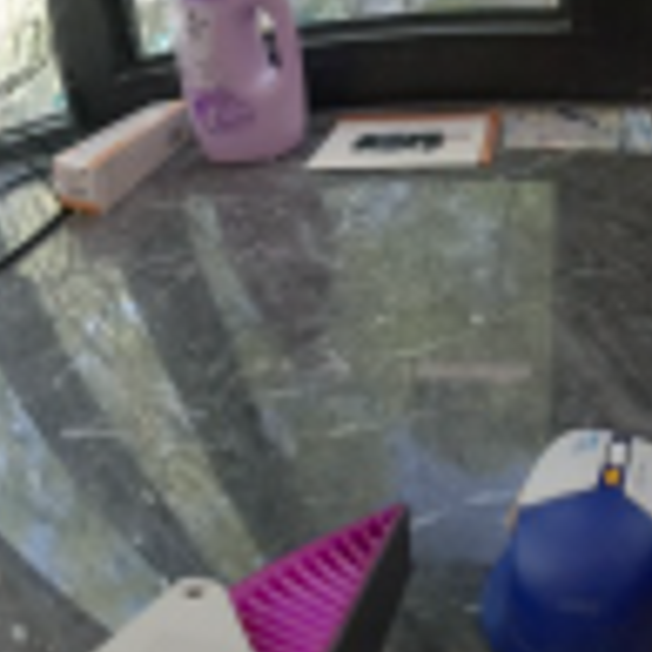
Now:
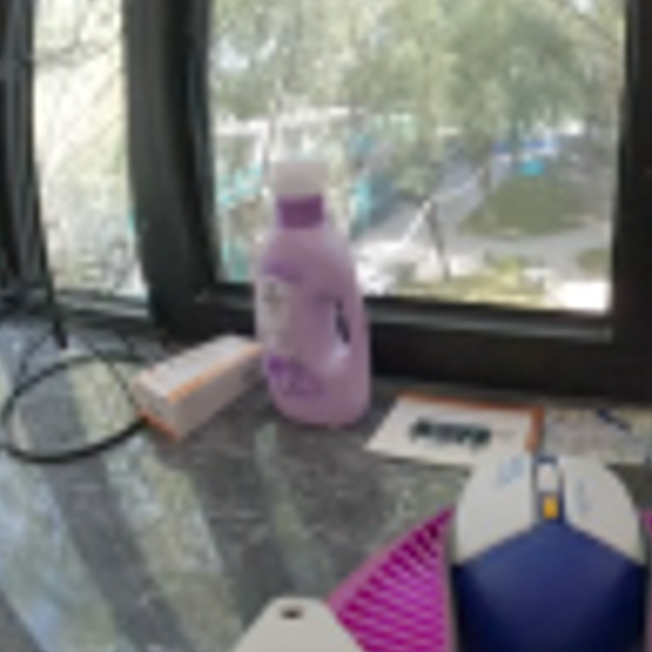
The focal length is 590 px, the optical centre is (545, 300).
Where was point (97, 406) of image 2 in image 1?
[20, 219]
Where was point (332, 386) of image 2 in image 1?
[263, 109]
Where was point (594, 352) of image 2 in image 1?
[552, 47]
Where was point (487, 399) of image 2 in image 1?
[436, 110]
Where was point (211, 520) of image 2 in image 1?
[135, 274]
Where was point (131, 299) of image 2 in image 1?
[52, 116]
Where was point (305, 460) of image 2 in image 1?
[238, 193]
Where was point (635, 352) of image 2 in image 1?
[596, 48]
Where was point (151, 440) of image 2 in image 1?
[73, 226]
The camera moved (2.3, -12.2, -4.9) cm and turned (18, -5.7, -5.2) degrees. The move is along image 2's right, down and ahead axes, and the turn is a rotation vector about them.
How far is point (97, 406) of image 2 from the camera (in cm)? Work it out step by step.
Match in image 1: (20, 219)
Lens distortion: too large to triangulate
Depth ≈ 55.5 cm
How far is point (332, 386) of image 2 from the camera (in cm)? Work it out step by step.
Match in image 1: (263, 109)
Lens distortion: too large to triangulate
Depth ≈ 57.2 cm
